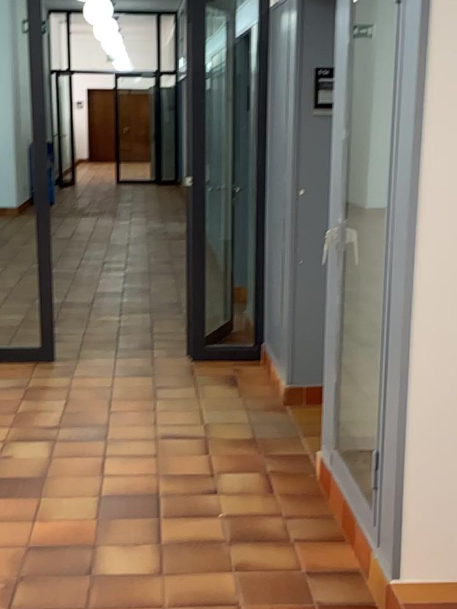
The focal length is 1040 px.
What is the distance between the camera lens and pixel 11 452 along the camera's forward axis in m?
4.75

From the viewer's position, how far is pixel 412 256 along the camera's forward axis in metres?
3.16

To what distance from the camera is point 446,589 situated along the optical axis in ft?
10.8

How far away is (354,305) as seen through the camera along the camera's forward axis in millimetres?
3698

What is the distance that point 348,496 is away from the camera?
4.02m

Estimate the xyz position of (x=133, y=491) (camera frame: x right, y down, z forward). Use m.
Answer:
(-0.40, 0.79, 4.33)

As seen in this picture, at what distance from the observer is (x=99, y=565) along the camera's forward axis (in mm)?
3643

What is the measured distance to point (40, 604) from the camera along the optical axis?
3.34 meters

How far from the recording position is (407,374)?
126 inches

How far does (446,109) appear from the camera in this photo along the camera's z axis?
3082 mm

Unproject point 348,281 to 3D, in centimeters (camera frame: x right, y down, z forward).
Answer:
(43, -8, 374)
